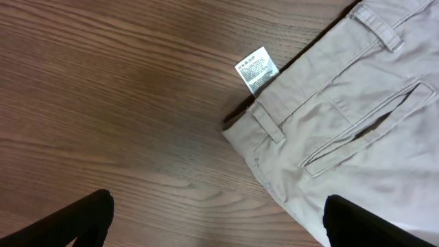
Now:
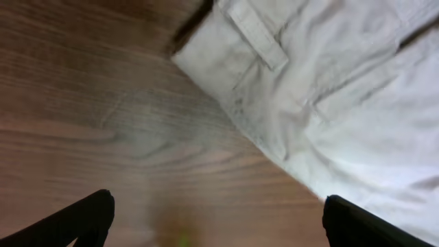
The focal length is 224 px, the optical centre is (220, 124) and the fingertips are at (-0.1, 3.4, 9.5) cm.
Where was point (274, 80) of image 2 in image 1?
[278, 149]
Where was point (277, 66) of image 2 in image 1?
[279, 141]
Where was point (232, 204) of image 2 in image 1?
[261, 245]
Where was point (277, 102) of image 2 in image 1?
[280, 162]
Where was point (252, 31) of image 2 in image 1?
[265, 123]
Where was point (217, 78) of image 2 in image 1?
[245, 145]
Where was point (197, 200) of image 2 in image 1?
[235, 239]
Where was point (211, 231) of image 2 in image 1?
out of view
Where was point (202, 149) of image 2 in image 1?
[242, 199]
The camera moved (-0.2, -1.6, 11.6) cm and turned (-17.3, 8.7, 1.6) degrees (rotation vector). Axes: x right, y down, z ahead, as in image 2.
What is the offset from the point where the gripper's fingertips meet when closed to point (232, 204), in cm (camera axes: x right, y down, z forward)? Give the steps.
Same point in image 1: (261, 245)
Lens distortion: small
With the camera's turn undone = (261, 245) rotated by (17.3, -8.7, -1.6) degrees = (226, 166)
Shift in y = 166 - 204 = -38 px
Pixels from centre = 166 - 124 = 42 px
Depth = (focal length * move down - pixels from centre * move ahead) / shift = (224 * (-1.6) - 42 * 11.6) / (-38) = (-358.4 - 487.2) / (-38) = -845.6 / (-38) = 22.3 cm
Right of the camera = (x - centre x) * depth / focal length = (232 - 220) * 22.3 / 224 = 1.2 cm
Down from the camera = (y - centre y) * depth / focal length = (204 - 124) * 22.3 / 224 = 8.0 cm
Offset = (right, down, depth) - fingertips = (1.2, 8.0, 22.3) - (-0.1, 3.4, 9.5) = (1.3, 4.6, 12.8) cm
Would closing now pinch that exact spot? no
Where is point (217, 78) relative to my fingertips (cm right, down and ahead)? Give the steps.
Same point in image 1: (245, 145)
Lens distortion: small
With the camera's turn undone = (245, 145) rotated by (17.3, -8.7, -1.6) degrees = (210, 76)
Shift in x = 210 - 217 = -7 px, too small to triangulate
Depth: about 15.5 cm
Right of the camera = (x - centre x) * depth / focal length = (217 - 220) * 15.5 / 224 = -0.2 cm
Down from the camera = (y - centre y) * depth / focal length = (78 - 124) * 15.5 / 224 = -3.2 cm
Offset = (right, down, depth) - fingertips = (-0.2, -3.2, 15.5) - (-0.1, 3.4, 9.5) = (-0.1, -6.6, 6.0) cm
Would closing now pinch that exact spot? no
